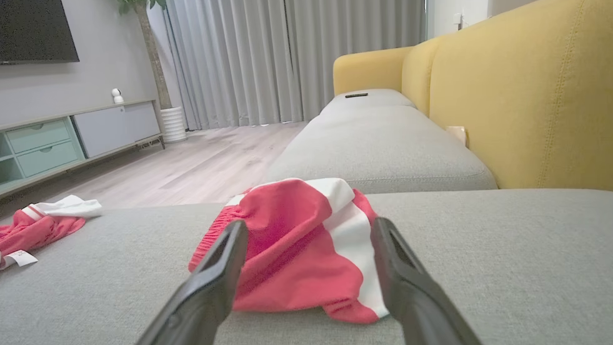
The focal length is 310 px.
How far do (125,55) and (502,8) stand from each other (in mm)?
3360

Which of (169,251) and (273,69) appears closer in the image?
(169,251)

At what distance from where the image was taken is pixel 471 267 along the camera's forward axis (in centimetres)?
28.4

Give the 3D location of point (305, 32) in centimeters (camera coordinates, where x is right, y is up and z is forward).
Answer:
(-0.8, 160.9, 373.3)

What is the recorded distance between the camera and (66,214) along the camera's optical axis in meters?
0.502

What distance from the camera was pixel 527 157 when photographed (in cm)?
60.7

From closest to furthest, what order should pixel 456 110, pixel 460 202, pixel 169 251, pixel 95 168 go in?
pixel 169 251 → pixel 460 202 → pixel 456 110 → pixel 95 168

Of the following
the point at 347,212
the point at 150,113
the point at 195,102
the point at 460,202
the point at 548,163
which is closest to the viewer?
the point at 347,212

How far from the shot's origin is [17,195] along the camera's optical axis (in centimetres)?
212.4

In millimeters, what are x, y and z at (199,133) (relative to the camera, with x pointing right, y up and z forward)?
(-1393, 501, 4051)

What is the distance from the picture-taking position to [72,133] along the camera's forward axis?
2.210 metres

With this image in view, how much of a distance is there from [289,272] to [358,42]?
3.817 meters

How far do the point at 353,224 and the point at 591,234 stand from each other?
276 mm

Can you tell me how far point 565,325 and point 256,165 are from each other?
2078 millimetres

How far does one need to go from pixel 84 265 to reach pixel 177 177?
1.893m

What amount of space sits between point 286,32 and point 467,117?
3244 millimetres

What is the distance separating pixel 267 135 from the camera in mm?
3320

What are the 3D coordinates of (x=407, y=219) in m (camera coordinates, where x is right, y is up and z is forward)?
(0.127, -0.059, 0.387)

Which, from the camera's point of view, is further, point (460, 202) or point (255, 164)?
point (255, 164)

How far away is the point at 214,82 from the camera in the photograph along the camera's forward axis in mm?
4105

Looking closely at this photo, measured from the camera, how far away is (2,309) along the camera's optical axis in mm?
305

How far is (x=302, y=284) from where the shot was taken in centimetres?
23.5

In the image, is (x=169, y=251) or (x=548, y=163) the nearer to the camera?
(x=169, y=251)
